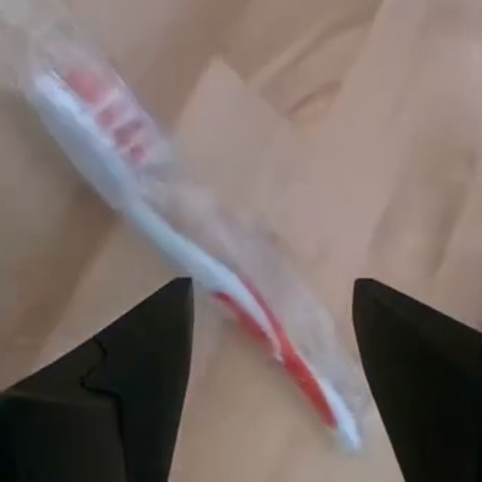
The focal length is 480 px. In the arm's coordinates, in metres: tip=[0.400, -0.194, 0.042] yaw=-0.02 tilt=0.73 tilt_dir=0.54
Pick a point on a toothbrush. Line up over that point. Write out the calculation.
Toothbrush: at (102, 129)
Going straight down, the gripper lands at: (199, 289)
Gap right in the image: about -0.028 m
Gap up in the image: about 0.042 m
Image right, in the arm's axes = (cos(yaw), sin(yaw)) = (cos(-0.02), sin(-0.02)) = (1.000, -0.020)
Image up, in the arm's axes = (-sin(yaw), cos(yaw)) = (0.020, 1.000)
Move = gap right * image right + gap up * image up = -0.028 * (1.000, -0.020) + 0.042 * (0.020, 1.000) = (-0.027, 0.043) m
Target = tip + move = (0.400, -0.194) + (-0.027, 0.043) = (0.373, -0.151) m
Distance to move = sqrt((-0.027)^2 + 0.043^2) = 0.051 m
Already lined up (within 0.02 m)? 0.051 >= 0.02, so no
